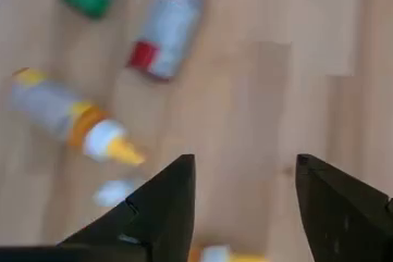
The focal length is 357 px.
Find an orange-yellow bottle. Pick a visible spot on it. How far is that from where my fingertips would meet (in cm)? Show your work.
Where the fingertips would meet: at (253, 174), depth: about 10.9 cm
Orange-yellow bottle: at (73, 121), depth: about 25.3 cm
Ahead = object depth - fingertip depth = 25.3 - 10.9 = 14.4 cm
Right of the fingertips: about -11.4 cm
Down from the fingertips: about -1.3 cm
Total distance = sqrt(ahead^2 + right^2 + down^2) = sqrt(14.4^2 + (-11.4)^2 + (-1.3)^2) = 18.4 cm
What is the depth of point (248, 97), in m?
0.266
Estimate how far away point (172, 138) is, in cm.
27.2
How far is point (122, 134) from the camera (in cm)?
26.4
